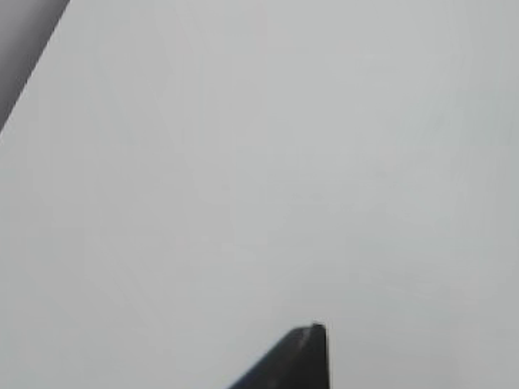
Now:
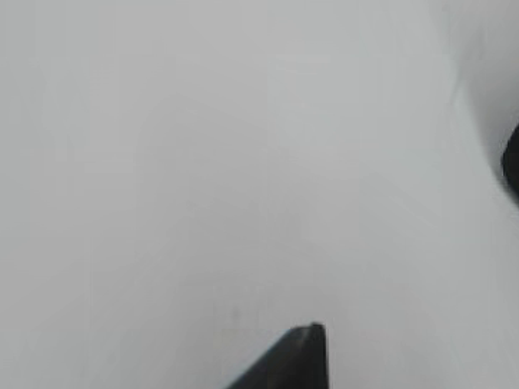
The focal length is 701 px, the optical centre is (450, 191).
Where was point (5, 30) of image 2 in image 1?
out of view
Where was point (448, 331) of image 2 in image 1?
[516, 203]
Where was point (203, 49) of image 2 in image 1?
[404, 26]
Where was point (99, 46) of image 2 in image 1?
[341, 13]
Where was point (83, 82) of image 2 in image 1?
[326, 29]
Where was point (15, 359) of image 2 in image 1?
[246, 154]
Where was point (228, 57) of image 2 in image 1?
[418, 33]
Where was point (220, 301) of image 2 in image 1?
[375, 155]
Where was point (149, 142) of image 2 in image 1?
[356, 67]
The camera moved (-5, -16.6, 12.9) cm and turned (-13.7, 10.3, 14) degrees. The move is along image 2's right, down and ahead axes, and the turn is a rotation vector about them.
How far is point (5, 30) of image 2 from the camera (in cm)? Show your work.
Same point in image 1: out of view, so can't triangulate
Depth: about 39.6 cm
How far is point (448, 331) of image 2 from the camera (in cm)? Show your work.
Same point in image 1: (516, 203)
Lens distortion: small
Without the rotation = (516, 203) rotated by (13.7, -10.3, -14) degrees = (370, 33)
Disparity in y = 33 - 331 = -298 px
Pixels from centre = 33 - 191 = -158 px
Depth = (focal length * move down - pixels from centre * move ahead) / disparity = (701 * (-16.6) - (-158) * 12.9) / (-298) = (-11636.6 - (-2038.2)) / (-298) = -9598.4 / (-298) = 32.2 cm
